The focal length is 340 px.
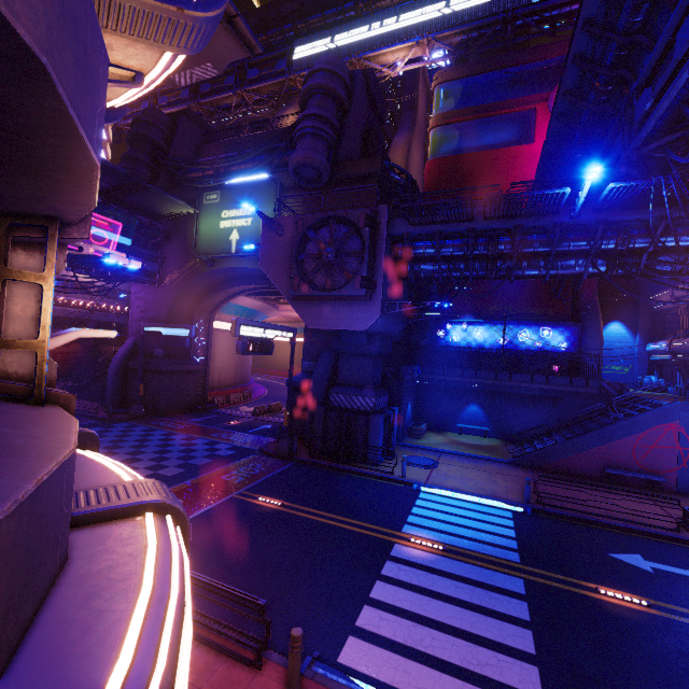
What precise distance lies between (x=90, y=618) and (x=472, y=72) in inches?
1873

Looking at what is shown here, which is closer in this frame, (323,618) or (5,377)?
(5,377)

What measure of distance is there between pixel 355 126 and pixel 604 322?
31.0 m

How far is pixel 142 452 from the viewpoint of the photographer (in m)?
18.8

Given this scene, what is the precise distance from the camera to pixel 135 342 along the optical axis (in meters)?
30.1

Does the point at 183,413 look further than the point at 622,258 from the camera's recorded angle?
Yes

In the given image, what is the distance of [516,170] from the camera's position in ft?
111

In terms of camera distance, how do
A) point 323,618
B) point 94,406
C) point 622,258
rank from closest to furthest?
1. point 323,618
2. point 622,258
3. point 94,406

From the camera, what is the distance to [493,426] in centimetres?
2692

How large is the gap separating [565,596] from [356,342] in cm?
1364

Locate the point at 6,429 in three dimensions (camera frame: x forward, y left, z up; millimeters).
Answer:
(2002, 1961, -491)

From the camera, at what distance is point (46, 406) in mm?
2949

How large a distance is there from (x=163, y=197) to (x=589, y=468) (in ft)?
103

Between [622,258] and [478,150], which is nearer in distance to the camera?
[622,258]

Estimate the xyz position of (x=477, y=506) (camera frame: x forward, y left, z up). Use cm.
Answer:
(1480, -571, -696)

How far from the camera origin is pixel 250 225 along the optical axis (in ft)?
83.1

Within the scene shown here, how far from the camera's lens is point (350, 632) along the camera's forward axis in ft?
25.2

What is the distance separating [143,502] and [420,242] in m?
17.3

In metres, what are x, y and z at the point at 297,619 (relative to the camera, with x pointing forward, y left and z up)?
(7.95, 1.08, -6.35)

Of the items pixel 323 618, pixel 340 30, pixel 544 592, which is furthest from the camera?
pixel 340 30

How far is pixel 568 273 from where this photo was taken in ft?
53.6

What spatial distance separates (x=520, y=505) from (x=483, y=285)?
24.2 meters

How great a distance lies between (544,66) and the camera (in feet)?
110
